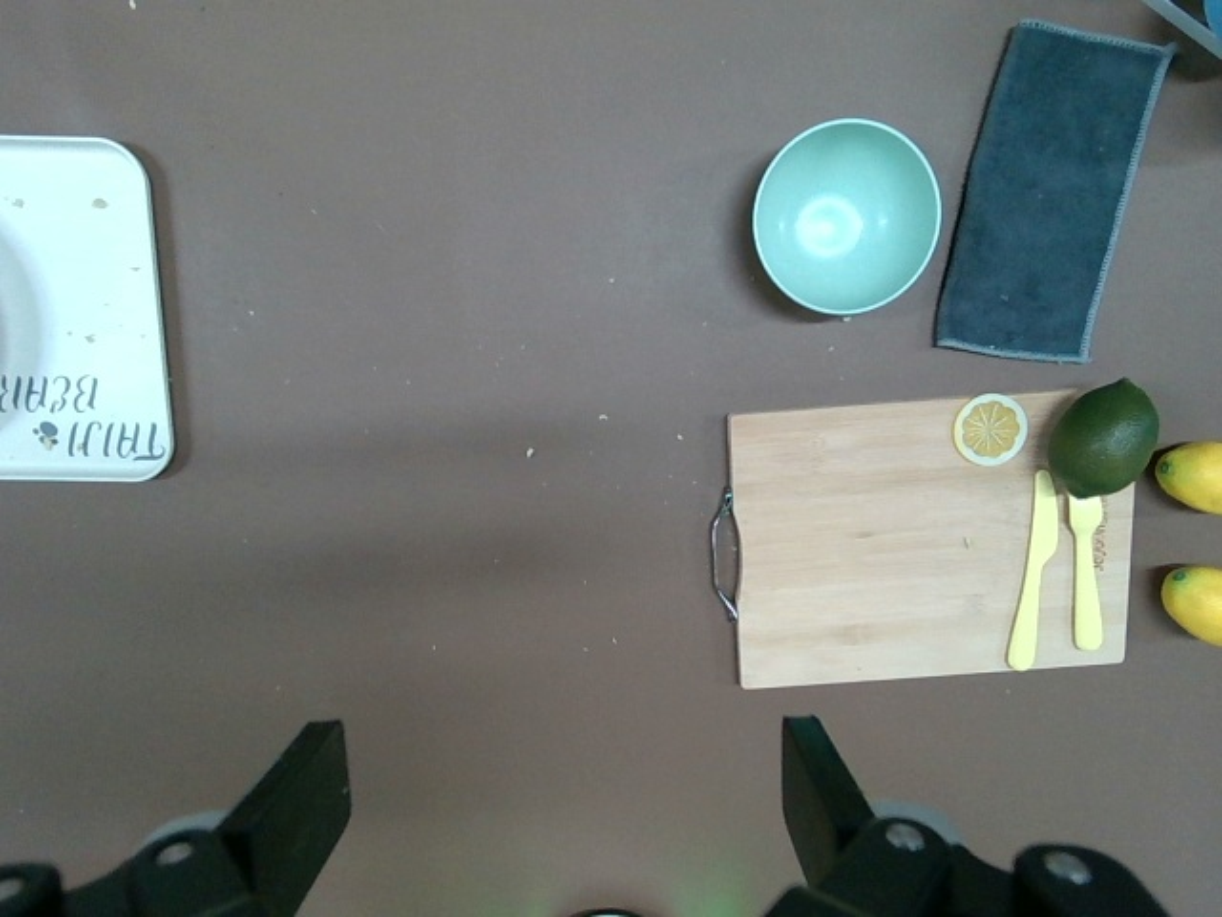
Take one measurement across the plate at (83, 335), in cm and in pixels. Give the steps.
Physical span: about 26.7 cm
Edges: (86, 138), (86, 480)
Span in the image = 480 - 138 = 342 px
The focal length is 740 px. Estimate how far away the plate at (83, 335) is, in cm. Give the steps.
Distance = focal length * physical span / span in the image = 740 * 26.7 / 342 = 57.8 cm
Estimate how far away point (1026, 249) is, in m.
0.567
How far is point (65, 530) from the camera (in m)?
0.617
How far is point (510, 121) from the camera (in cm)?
55.5
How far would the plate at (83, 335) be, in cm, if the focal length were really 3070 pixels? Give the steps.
Distance = focal length * physical span / span in the image = 3070 * 26.7 / 342 = 239.7 cm
